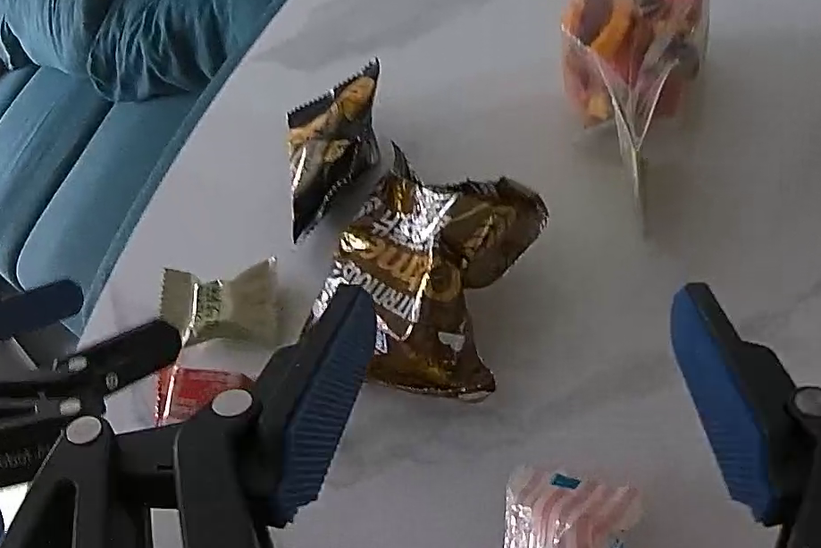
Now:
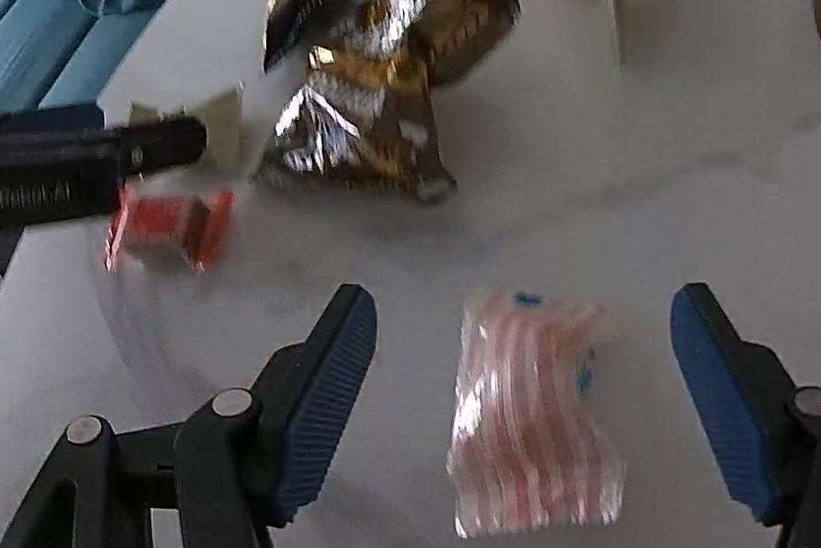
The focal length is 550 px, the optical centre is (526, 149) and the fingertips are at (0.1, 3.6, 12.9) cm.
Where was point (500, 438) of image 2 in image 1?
out of view
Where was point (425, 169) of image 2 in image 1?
[465, 369]
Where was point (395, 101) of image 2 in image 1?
[430, 307]
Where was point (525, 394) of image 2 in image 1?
out of view
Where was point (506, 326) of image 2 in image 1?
[547, 509]
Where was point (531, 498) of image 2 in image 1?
out of view
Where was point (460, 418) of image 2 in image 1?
out of view
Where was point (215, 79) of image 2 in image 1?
[246, 250]
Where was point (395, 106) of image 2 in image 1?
[430, 312]
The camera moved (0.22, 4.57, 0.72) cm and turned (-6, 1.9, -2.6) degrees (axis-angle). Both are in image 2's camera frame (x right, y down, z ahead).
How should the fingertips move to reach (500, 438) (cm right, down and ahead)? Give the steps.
Same point in image 1: out of view, so can't triangulate
Depth: about 12.7 cm
Right of the camera: about -0.7 cm
Down from the camera: about 7.4 cm
Offset = (right, down, depth) - fingertips = (-0.7, 7.4, 12.7) - (0.1, 3.6, 12.9) = (-0.8, 3.8, -0.2) cm
If I closed now, would that point be between the fingertips? no
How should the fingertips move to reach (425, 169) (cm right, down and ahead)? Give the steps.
Same point in image 1: (465, 369)
Lens distortion: too large to triangulate
Depth: about 16.2 cm
Right of the camera = (x - centre x) * depth / focal length = (425 - 526) * 16.2 / 550 = -3.0 cm
Down from the camera = (y - centre y) * depth / focal length = (169 - 149) * 16.2 / 550 = 0.6 cm
Offset = (right, down, depth) - fingertips = (-3.0, 0.6, 16.2) - (0.1, 3.6, 12.9) = (-3.1, -3.0, 3.3) cm
If I closed now, would that point be between the fingertips? no
